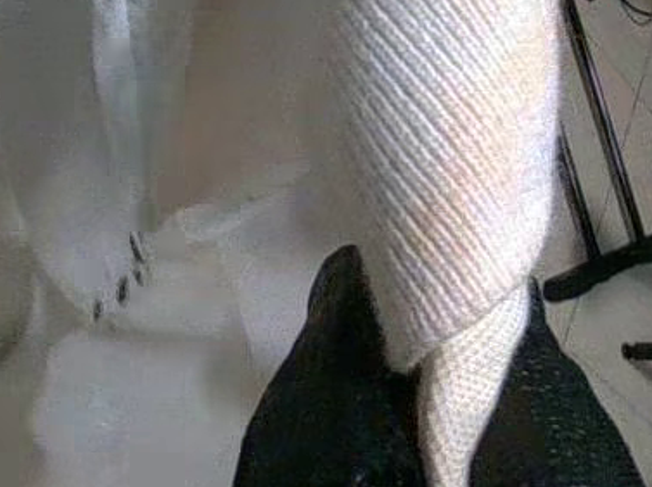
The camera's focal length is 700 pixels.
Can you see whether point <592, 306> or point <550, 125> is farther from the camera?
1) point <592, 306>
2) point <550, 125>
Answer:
1
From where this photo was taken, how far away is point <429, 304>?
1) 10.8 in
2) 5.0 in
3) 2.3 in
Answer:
3
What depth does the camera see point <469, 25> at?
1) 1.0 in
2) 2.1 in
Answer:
2
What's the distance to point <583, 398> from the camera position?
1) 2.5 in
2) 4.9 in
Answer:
1
